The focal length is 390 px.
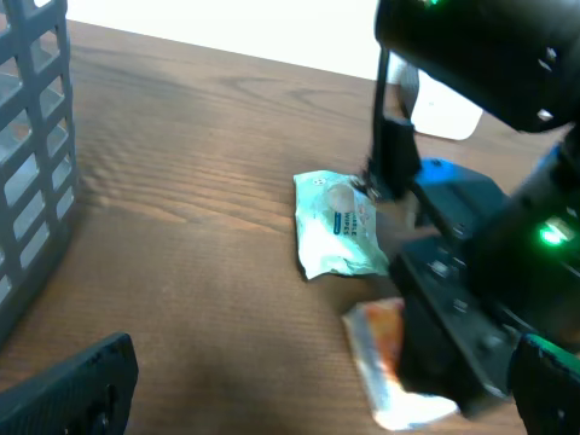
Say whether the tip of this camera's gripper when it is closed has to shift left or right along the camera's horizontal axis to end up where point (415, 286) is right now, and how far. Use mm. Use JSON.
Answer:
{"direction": "right", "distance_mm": 42}

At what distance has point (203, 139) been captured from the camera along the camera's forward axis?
1.290ft

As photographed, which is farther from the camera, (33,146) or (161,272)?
(161,272)

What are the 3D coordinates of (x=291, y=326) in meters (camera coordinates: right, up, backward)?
(0.002, -0.073, -0.262)

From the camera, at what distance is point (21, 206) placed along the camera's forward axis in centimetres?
19.0

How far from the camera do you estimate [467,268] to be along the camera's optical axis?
148mm

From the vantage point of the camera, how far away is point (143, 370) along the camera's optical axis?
22.6 centimetres

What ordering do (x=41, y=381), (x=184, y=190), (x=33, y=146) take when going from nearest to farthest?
(x=41, y=381), (x=33, y=146), (x=184, y=190)

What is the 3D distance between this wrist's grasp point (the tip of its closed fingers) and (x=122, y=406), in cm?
4.6

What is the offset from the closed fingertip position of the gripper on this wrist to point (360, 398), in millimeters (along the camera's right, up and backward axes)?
(37, -76, -140)

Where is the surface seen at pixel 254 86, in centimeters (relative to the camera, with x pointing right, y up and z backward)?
(-4.3, 16.3, -49.3)

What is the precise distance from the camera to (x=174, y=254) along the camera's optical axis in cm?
28.8

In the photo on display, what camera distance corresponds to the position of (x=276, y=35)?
21.31 inches

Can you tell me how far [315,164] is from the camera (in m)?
0.400

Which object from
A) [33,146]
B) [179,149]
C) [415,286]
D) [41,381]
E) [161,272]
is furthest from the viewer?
[179,149]

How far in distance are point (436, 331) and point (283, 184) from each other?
0.808ft

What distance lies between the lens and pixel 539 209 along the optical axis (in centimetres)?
12.0

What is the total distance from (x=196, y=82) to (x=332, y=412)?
390 millimetres

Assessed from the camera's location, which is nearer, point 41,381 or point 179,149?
point 41,381

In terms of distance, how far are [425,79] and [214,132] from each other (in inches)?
9.96

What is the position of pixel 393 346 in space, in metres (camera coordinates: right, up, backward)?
(0.060, -0.075, -0.223)

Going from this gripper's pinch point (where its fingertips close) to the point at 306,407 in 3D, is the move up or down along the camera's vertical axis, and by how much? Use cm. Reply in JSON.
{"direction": "down", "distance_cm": 7.6}

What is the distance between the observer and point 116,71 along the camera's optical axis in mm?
452

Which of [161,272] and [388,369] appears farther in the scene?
[161,272]

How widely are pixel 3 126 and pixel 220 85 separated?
342 millimetres

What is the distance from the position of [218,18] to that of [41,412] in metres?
0.551

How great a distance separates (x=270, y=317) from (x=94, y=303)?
108 millimetres
